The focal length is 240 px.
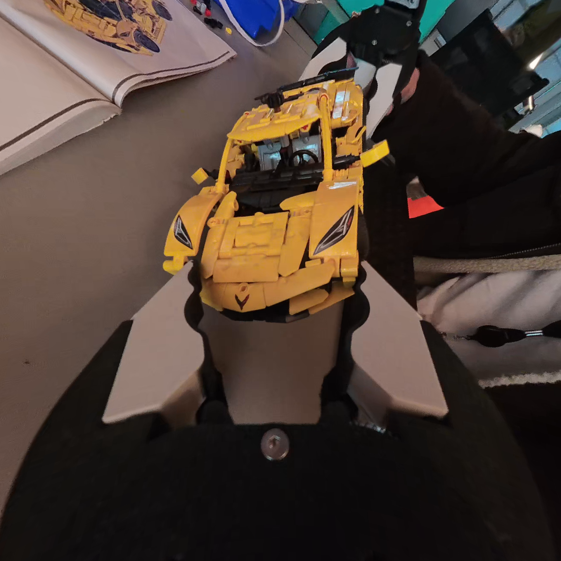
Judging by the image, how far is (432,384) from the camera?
0.216ft

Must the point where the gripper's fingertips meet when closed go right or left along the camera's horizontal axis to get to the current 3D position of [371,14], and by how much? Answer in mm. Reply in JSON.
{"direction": "right", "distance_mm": 105}

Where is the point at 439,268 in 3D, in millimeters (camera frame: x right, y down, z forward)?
(259, -20, 384)

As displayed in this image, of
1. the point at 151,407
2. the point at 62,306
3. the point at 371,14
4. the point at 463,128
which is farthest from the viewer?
the point at 463,128

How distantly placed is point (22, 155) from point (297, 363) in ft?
0.790

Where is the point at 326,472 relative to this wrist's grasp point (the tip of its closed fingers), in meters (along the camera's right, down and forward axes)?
(0.009, 0.052, -0.107)

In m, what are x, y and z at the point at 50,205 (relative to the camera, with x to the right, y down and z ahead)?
(-0.148, -0.048, 0.152)

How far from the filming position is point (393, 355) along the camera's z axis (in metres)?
0.074

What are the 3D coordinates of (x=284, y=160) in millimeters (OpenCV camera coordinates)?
(3, -90, 176)

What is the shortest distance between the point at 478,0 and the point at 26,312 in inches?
286.39

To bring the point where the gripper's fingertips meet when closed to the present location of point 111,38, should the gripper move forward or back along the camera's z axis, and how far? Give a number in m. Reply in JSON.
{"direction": "forward", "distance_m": 0.065}

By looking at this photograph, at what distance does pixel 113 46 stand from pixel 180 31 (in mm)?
143

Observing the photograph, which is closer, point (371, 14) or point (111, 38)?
point (111, 38)

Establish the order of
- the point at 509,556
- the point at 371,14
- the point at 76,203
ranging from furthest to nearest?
the point at 371,14
the point at 76,203
the point at 509,556

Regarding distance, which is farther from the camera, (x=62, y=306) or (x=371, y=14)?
(x=371, y=14)

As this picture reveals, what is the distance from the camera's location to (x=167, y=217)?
0.193m

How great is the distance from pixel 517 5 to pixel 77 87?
7.719 meters

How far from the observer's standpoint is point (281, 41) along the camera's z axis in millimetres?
477

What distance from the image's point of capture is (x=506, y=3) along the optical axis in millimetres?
4308

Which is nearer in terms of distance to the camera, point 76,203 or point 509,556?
point 509,556

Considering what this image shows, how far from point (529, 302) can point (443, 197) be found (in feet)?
0.817

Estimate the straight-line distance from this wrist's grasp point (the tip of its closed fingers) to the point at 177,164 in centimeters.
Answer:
14.9

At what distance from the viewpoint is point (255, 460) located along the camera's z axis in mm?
47

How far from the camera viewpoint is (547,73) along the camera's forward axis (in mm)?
4439

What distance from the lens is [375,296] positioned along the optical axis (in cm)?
10.0

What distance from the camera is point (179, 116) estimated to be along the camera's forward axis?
0.245 m

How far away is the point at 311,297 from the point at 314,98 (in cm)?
16.1
